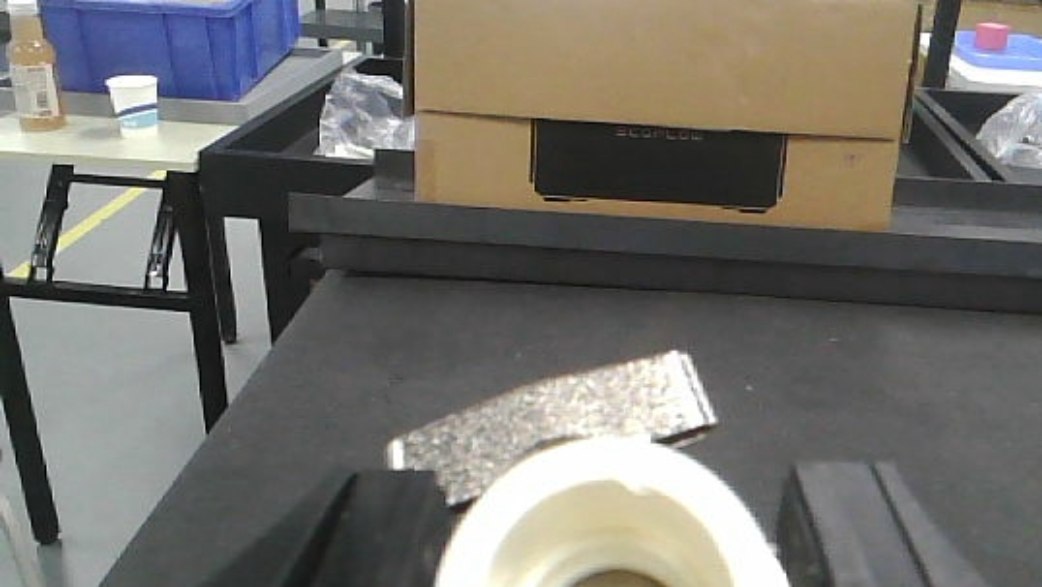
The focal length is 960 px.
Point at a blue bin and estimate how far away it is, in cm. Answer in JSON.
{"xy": [165, 14], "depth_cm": 139.9}
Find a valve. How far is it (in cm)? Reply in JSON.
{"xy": [494, 586], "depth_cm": 9.5}
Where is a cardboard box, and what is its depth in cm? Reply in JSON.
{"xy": [659, 84], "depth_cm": 87.6}
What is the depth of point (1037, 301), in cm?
92.0
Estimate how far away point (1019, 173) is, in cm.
147.6
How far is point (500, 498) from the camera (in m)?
0.101
